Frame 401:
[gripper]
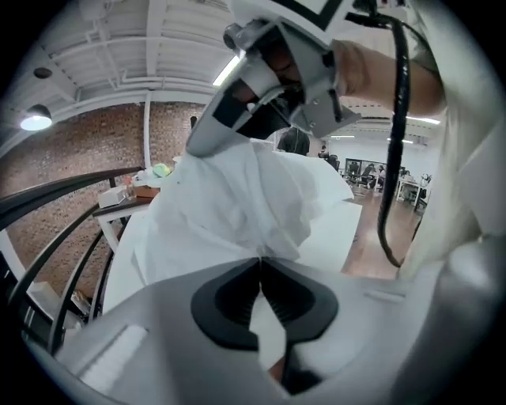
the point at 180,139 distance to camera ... 2.26 m.
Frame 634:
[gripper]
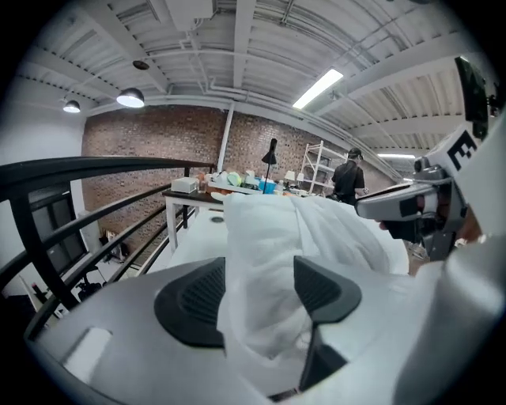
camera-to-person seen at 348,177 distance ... 1.33 m.
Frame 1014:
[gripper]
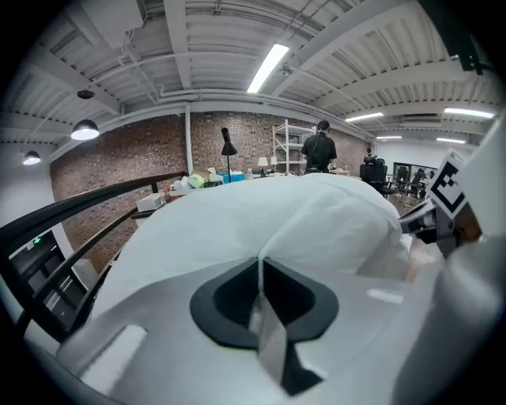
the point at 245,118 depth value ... 2.69 m.
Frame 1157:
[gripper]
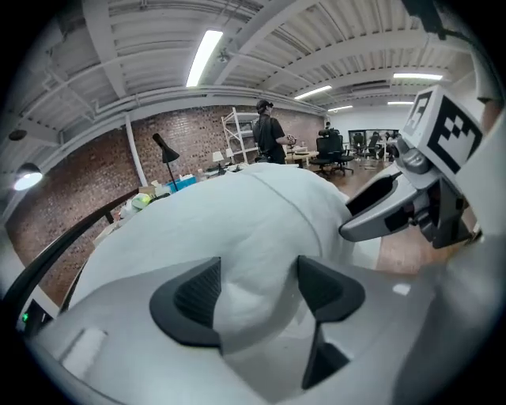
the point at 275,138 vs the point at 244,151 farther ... The point at 244,151.
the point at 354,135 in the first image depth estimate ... 4.44 m.
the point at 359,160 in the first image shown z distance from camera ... 4.70 m.
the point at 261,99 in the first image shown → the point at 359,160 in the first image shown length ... 7.14 m.
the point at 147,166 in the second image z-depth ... 0.56 m.
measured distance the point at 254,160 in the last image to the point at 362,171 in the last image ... 3.28 m.
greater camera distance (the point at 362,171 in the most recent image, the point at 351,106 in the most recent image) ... The point at 351,106 in the most recent image.
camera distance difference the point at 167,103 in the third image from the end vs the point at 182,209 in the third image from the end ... 0.82 m.
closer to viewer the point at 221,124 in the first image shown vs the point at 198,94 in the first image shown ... The point at 221,124 in the first image shown.
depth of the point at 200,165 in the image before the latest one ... 2.61 m.
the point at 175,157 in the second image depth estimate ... 2.56 m.
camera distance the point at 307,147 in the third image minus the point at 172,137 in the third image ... -0.71 m.
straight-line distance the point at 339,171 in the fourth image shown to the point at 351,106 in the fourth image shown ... 4.03 m.
